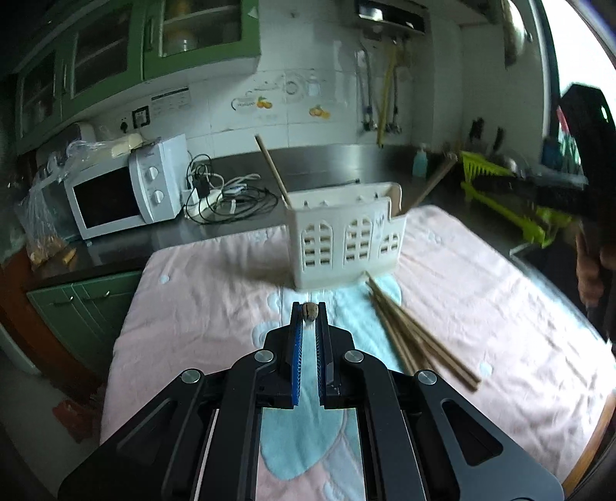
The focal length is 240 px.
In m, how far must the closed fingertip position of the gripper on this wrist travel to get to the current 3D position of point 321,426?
0.16

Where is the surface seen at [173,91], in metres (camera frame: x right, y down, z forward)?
(-0.567, -0.648, 0.696)

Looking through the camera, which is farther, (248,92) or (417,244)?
(248,92)

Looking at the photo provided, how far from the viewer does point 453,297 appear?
340 mm

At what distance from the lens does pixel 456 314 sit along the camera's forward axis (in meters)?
0.31

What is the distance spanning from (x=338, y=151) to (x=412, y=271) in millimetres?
795

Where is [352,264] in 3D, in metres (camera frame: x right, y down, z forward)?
(0.065, 0.023, 0.364)

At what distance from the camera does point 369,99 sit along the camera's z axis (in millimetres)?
923

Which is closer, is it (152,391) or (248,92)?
(152,391)

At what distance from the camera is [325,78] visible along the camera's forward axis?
84.3 centimetres

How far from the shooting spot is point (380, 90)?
0.91 meters

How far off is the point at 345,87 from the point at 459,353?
3.516 feet

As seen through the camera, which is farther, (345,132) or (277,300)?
(345,132)

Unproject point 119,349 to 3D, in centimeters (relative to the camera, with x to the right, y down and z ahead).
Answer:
(-29.4, 15.4, 25.2)

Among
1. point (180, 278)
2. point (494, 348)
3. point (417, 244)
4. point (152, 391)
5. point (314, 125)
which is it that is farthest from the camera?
point (314, 125)

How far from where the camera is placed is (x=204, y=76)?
0.65 m

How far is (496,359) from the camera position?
229 mm

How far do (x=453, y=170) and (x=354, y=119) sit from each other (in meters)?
0.51

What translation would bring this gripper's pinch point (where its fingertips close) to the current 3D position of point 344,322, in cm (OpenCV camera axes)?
(4.7, 6.7, 18.7)

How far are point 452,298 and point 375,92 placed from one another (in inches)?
39.23

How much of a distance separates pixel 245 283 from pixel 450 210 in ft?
2.16

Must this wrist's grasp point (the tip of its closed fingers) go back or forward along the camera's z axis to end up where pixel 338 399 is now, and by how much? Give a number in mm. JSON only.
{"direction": "back", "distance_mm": 70}

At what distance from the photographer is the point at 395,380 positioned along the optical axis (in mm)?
67

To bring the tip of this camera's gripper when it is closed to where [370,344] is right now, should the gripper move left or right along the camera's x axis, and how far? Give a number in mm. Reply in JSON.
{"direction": "right", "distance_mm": 78}

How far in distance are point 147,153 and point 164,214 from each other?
20.0 centimetres

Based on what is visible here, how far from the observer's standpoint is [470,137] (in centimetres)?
90.4

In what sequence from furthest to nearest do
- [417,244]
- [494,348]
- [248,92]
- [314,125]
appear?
[314,125] > [248,92] > [417,244] > [494,348]
